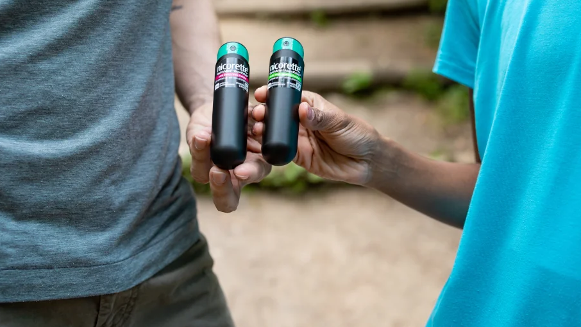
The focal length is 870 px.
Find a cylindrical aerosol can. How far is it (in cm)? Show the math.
Pixel: (230, 107)
Endpoints: (227, 169), (233, 42)
Size in the image = sqrt((233 - 227)**2 + (169 - 42)**2) = 127 px
Actual size ~ 10.4 cm
Depth = focal length * actual size / size in the image = 870 * 10.4 / 127 = 71.2 cm
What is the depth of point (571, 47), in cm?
65.5
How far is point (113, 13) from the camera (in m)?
0.74
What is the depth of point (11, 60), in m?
0.70
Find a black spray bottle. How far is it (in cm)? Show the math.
Pixel: (283, 103)
Endpoints: (277, 164), (288, 39)
Size in the image = sqrt((288 - 277)**2 + (164 - 39)**2) = 125 px
Actual size ~ 10.1 cm
Depth = focal length * actual size / size in the image = 870 * 10.1 / 125 = 70.3 cm
